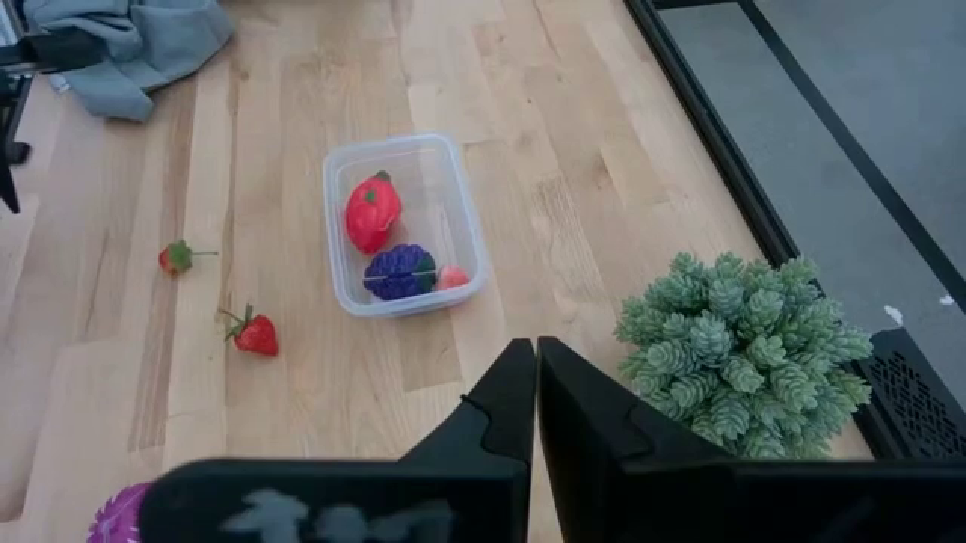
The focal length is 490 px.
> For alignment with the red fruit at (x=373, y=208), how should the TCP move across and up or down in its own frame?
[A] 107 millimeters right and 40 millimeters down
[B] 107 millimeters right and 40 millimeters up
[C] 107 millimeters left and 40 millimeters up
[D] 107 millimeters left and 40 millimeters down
D
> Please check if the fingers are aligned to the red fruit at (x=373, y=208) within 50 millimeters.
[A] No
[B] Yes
A
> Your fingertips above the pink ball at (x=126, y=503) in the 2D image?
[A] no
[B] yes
B
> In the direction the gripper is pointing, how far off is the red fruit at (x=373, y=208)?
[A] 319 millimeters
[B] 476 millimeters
A
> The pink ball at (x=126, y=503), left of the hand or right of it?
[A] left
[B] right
A
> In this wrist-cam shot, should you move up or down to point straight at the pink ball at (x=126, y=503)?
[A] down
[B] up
A
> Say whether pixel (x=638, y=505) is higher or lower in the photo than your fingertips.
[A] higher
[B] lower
B
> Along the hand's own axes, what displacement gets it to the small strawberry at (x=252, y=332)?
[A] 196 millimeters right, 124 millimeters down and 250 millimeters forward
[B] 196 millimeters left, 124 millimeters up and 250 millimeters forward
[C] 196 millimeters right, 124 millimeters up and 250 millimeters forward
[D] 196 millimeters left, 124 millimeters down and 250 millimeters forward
D
